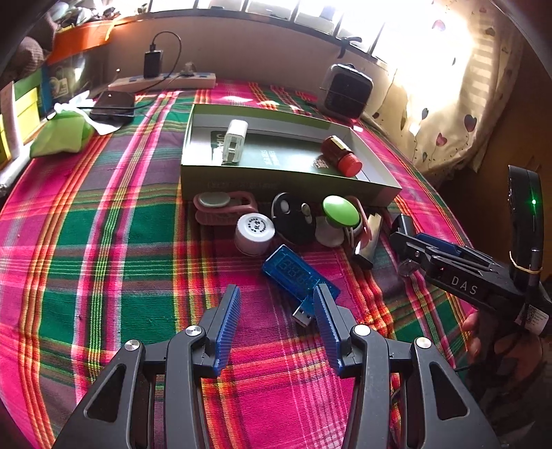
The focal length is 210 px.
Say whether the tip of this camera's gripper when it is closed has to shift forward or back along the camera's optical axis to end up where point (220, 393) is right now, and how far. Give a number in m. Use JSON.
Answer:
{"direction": "back", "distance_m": 0.039}

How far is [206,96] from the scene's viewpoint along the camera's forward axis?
1.099ft

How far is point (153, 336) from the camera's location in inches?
3.92

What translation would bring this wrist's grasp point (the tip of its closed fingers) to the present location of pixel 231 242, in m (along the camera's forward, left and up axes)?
(0.025, 0.032, 0.029)

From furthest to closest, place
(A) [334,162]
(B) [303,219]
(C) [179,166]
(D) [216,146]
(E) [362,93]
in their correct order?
(E) [362,93] > (A) [334,162] > (D) [216,146] > (C) [179,166] > (B) [303,219]

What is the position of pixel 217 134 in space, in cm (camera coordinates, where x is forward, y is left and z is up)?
(24.2, 7.4, 12.8)

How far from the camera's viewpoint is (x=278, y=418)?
8.9 cm

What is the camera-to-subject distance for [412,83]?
0.465m

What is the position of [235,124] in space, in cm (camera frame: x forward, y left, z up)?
(20.0, 4.2, 11.6)

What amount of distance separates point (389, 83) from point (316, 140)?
0.513 m

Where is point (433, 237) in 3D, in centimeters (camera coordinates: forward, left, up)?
(19.1, -17.7, -0.3)

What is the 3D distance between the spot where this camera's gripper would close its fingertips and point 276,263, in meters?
0.018

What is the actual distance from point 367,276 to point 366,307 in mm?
30

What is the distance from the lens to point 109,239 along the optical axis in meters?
0.125

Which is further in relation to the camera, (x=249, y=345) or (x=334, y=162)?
(x=334, y=162)

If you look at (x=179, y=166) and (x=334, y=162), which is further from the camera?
(x=334, y=162)

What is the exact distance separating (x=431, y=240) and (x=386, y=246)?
0.057 m

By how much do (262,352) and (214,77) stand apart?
1.652ft

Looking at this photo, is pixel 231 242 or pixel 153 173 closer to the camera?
pixel 231 242

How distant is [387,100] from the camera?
53.6 cm

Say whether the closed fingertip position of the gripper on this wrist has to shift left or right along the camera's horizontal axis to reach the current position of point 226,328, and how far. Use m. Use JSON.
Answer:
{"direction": "left", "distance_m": 0.021}

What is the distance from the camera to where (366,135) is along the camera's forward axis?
432 mm

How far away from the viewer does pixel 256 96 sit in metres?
0.394

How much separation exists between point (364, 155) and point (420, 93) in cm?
51.7

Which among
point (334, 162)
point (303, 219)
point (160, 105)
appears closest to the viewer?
point (303, 219)

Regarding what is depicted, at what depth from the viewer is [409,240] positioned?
163mm

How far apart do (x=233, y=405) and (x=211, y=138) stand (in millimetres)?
262
